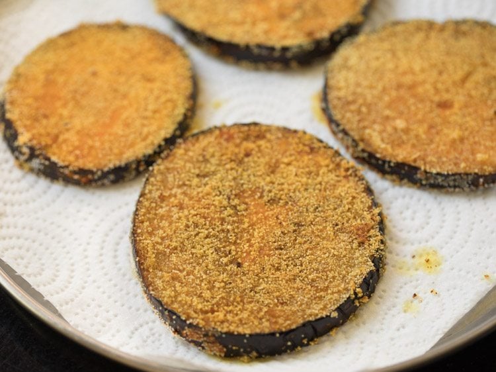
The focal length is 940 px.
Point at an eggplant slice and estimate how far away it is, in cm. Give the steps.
Pixel: (256, 240)
Edge pixels: (131, 234), (383, 246)
Size in pixels = sqrt((383 - 131)**2 + (246 - 234)**2) = 252 px
Physical size ~ 8.3 cm
Depth = focal length * physical size / size in pixels = 940 * 8.3 / 252 = 31.0 cm
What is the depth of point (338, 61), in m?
0.362
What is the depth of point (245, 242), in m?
0.308
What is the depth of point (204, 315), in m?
0.291
